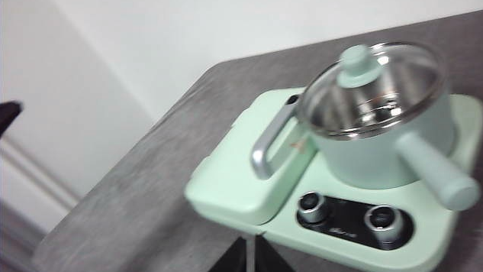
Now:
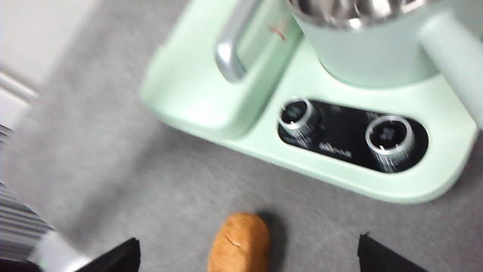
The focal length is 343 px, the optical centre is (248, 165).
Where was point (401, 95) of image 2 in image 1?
[393, 193]
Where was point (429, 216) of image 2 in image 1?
out of view
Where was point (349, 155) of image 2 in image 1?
[354, 236]
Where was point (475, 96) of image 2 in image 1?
[437, 182]
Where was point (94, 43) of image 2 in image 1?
[146, 157]
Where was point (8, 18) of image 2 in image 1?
[71, 138]
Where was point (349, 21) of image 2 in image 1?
[349, 133]
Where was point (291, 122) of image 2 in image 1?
[307, 210]
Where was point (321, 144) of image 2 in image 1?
[332, 229]
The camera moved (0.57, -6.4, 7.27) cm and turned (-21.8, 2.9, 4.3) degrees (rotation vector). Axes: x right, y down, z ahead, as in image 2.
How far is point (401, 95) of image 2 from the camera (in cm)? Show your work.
Match in image 1: (393, 193)
Lens distortion: small
With the camera's turn undone = (393, 193) rotated by (21.8, -2.9, -4.3) degrees = (376, 49)
Disparity in y = 49 − 95 = -46 px
Pixels from centre = 49 − 165 = -116 px
Depth = (focal length × move down − pixels from centre × move ahead) / disparity = (343 × (-6.4) − (-116) × 7.27) / (-46) = (-2195.2 − (-843.32)) / (-46) = -1351.88 / (-46) = 29.4 cm
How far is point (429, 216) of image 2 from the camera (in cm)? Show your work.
Match in image 1: out of view, so can't triangulate
Estimated depth ≈ 29.2 cm
